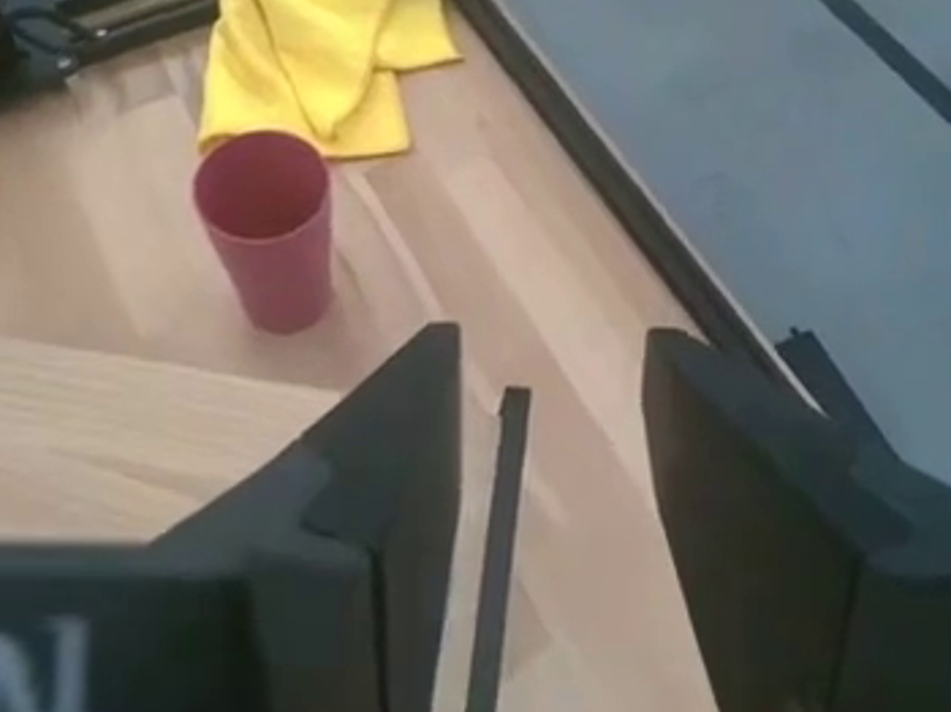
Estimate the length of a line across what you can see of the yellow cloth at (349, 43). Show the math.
Actual size ≈ 19.3 cm
Opposite edges: (210, 43), (452, 43)
Size in pixels = 452 - 210 = 242 px
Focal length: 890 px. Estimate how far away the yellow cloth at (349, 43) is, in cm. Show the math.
Depth = focal length × actual size / size in pixels = 890 × 19.3 / 242 = 71.0 cm
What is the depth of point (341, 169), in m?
0.67
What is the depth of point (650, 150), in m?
1.91
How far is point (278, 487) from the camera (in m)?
0.07
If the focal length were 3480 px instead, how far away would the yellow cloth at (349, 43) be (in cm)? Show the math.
Depth = focal length × actual size / size in pixels = 3480 × 19.3 / 242 = 277.5 cm
